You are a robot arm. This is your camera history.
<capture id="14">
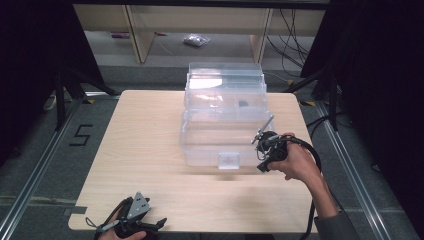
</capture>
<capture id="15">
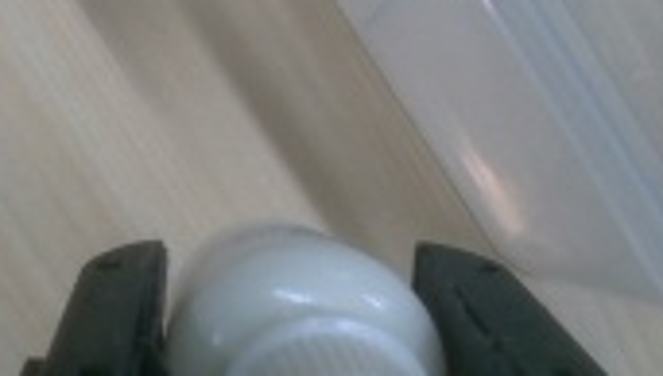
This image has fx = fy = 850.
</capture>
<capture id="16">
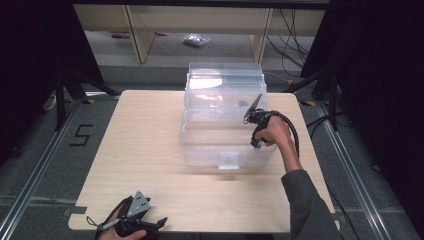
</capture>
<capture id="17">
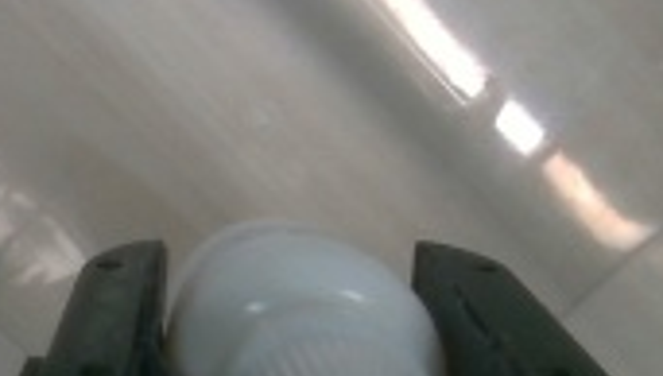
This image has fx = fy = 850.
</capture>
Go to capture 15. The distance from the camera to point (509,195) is 0.238m.
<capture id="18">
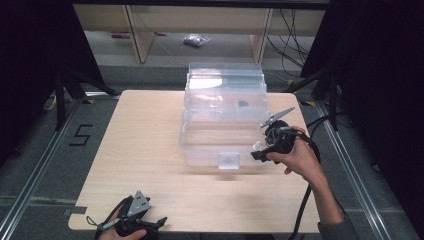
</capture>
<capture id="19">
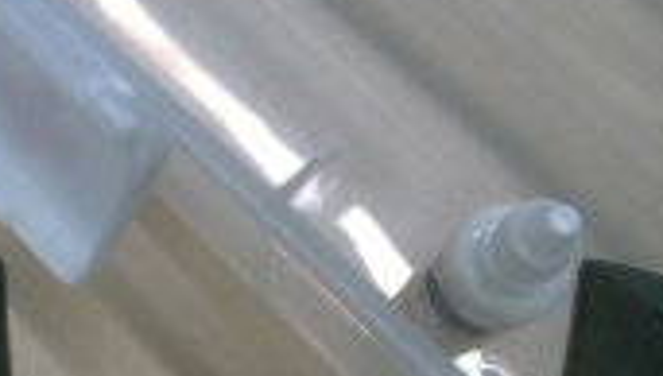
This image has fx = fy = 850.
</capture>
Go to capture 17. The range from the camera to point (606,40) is 0.178m.
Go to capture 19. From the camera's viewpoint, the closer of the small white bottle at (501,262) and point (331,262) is point (331,262).
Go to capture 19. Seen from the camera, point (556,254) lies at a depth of 0.184m.
